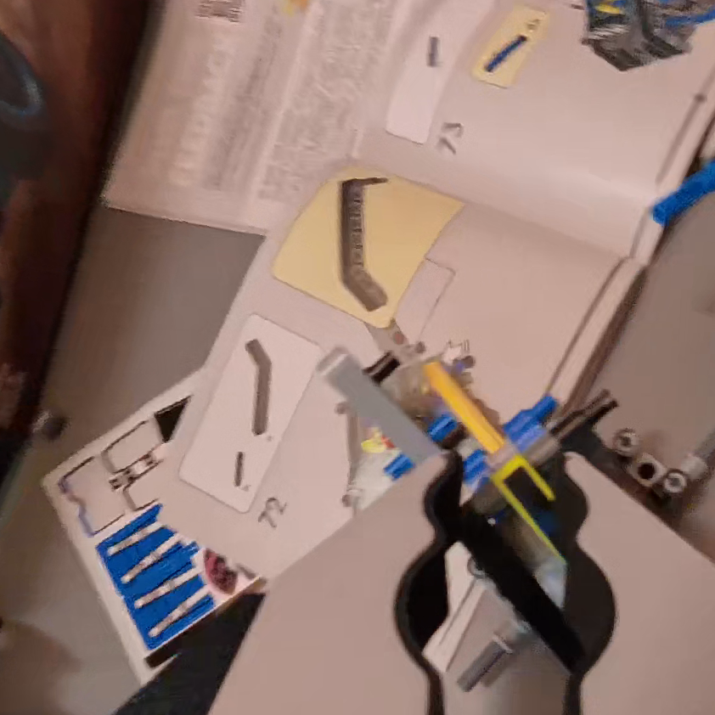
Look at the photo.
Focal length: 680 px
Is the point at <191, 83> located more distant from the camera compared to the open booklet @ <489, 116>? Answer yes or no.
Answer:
yes
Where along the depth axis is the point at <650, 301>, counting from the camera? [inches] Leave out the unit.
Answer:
8.1
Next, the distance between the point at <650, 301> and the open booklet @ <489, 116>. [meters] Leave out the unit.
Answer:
0.076
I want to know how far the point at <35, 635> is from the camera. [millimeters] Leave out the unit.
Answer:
224
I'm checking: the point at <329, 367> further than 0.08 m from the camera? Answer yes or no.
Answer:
yes
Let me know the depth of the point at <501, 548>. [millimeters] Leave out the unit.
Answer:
136
